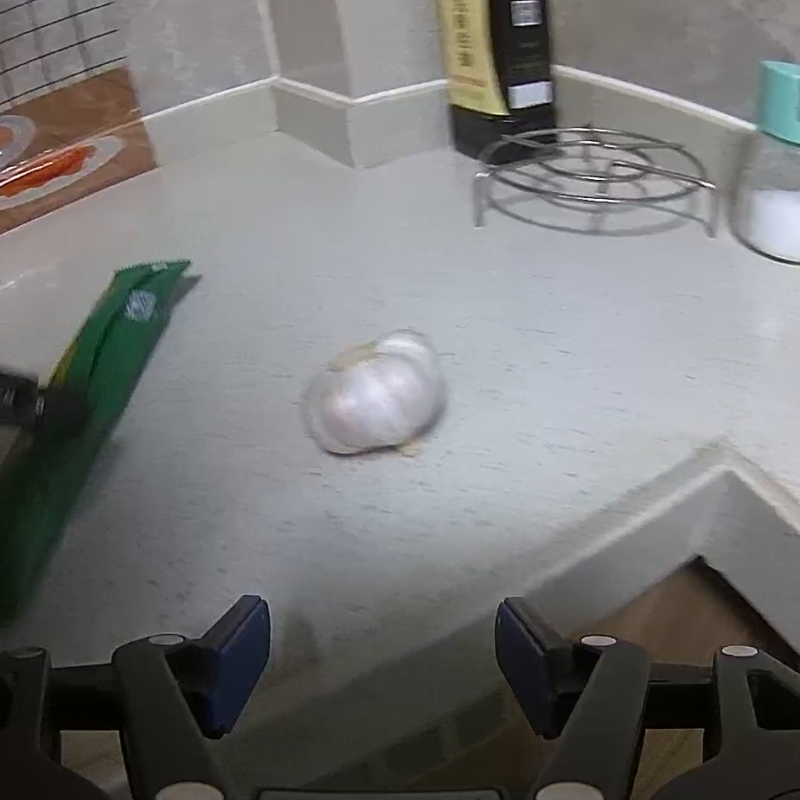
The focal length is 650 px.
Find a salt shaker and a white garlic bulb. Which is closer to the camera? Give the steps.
Salt shaker: at (789, 166), depth ≈ 29.1 cm
White garlic bulb: at (378, 395), depth ≈ 22.7 cm
Comparison: 22.7 < 29.1
Answer: white garlic bulb
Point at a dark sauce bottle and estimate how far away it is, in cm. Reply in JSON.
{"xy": [499, 45], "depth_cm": 39.3}
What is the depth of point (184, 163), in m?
0.589
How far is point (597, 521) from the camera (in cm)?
21.4
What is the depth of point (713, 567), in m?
0.243
